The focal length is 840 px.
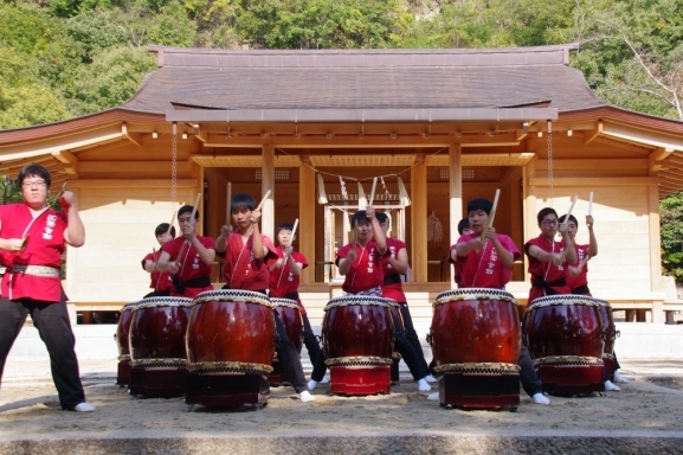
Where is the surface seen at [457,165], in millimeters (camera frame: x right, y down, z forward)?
(1829, -980, 13254)

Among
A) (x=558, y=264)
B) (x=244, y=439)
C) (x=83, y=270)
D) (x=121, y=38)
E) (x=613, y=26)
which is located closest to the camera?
(x=244, y=439)

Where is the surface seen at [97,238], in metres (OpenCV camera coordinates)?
(-3.97, 0.18, 13.89)

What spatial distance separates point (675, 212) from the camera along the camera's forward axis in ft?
86.7

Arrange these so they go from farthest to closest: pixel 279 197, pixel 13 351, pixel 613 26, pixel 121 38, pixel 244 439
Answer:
pixel 121 38, pixel 613 26, pixel 279 197, pixel 13 351, pixel 244 439

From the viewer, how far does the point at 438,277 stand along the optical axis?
1825 cm

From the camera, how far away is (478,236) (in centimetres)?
586

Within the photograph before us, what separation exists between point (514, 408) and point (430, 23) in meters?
49.7

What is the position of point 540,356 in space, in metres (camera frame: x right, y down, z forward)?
(1.47, 0.95, 6.23)

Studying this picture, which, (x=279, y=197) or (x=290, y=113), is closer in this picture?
(x=290, y=113)

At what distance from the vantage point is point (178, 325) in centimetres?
624

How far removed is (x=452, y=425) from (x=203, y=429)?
1266 mm

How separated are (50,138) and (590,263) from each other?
28.5 ft

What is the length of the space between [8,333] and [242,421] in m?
1.69

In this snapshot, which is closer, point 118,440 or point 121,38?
point 118,440

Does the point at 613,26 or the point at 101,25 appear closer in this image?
the point at 613,26

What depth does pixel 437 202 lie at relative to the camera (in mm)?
18972

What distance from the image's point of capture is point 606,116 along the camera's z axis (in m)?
12.4

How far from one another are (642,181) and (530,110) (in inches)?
118

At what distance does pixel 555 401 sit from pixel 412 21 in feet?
158

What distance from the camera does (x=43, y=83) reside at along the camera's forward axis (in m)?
38.9

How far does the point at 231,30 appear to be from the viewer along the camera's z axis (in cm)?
5166

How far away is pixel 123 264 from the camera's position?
13.9 meters
